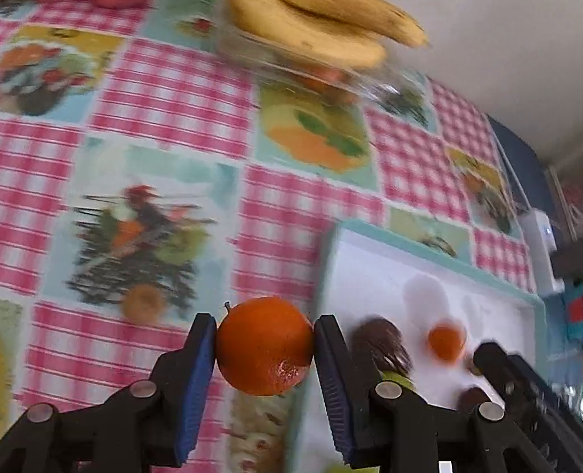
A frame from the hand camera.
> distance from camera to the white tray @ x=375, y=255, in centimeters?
27.1
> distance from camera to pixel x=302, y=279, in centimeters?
24.2
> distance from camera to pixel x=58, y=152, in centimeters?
19.7
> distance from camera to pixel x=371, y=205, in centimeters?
28.5
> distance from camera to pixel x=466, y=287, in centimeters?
30.4
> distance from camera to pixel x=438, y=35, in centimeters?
38.5
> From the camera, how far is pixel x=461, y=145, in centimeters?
41.1
